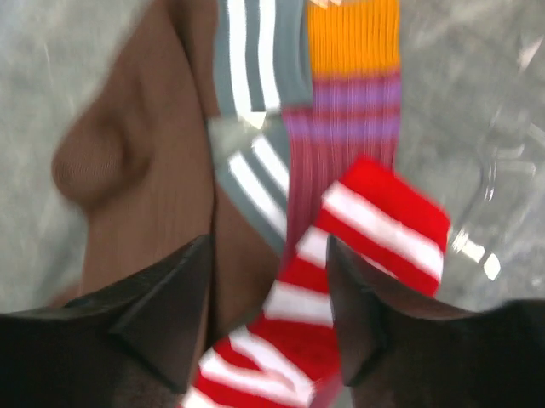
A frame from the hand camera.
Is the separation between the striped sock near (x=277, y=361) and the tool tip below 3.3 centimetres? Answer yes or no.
no
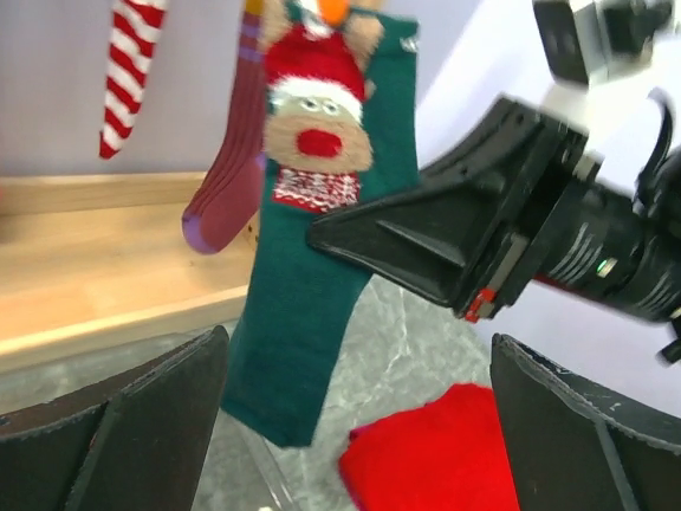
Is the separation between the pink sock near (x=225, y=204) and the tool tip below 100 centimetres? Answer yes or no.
yes
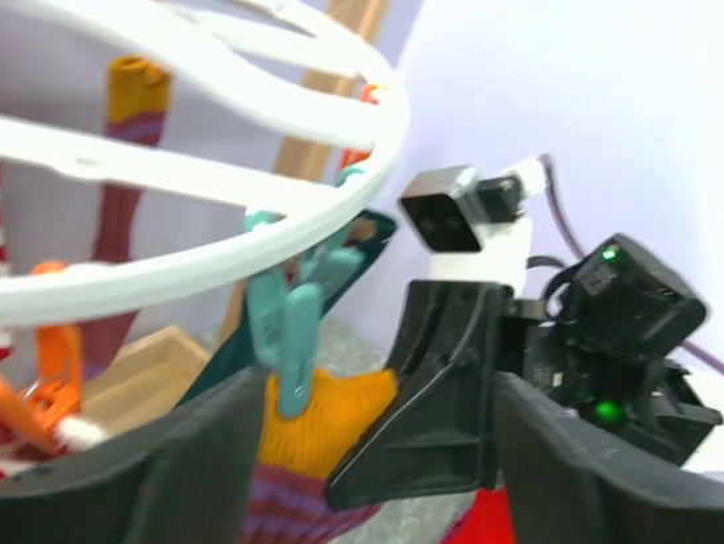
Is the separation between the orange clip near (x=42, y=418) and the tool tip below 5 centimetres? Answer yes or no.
no
